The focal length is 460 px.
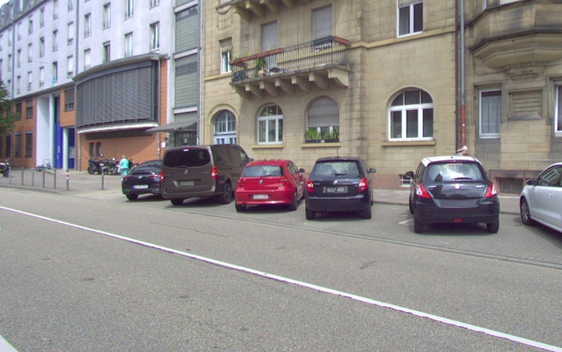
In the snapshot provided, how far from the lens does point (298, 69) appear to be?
19.4 meters

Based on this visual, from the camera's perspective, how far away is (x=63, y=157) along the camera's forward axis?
41.9 m

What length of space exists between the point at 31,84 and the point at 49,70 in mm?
5262

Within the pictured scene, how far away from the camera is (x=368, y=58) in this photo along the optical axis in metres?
17.0

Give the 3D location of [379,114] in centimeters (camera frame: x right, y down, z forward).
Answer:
(372, -223, 1674)

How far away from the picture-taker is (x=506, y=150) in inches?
522

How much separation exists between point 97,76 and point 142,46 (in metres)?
4.76

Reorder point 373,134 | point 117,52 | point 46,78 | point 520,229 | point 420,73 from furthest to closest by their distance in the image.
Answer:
point 46,78
point 117,52
point 373,134
point 420,73
point 520,229

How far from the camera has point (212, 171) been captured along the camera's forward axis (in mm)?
14243

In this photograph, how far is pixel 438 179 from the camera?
8.69 m

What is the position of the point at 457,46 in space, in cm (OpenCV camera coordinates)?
(586, -416, 1438)

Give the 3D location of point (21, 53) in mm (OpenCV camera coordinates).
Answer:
(-27490, -12741, 51455)

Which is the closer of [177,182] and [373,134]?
[177,182]

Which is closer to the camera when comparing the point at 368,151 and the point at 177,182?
the point at 177,182

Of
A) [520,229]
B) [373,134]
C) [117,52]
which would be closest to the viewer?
[520,229]

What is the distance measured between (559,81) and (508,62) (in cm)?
149

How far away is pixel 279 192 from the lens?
40.6 ft

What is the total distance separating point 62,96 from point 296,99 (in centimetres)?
2966

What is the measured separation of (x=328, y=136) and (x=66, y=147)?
3135 centimetres

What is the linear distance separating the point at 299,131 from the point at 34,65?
38075 mm

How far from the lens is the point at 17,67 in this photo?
170 feet

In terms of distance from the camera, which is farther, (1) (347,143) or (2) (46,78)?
(2) (46,78)

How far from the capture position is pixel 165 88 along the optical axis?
28.6 m
